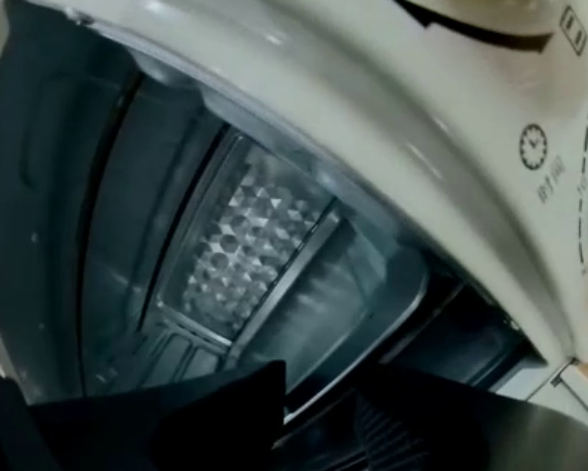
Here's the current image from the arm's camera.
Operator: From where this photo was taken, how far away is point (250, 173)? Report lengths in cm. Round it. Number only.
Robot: 27
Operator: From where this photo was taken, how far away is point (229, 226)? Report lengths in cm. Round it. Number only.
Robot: 29
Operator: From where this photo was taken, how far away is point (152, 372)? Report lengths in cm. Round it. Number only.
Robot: 24
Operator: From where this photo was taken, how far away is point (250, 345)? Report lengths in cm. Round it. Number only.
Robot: 31
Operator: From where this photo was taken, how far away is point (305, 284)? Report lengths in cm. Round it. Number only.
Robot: 27
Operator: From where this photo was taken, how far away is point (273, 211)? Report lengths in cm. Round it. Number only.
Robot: 28
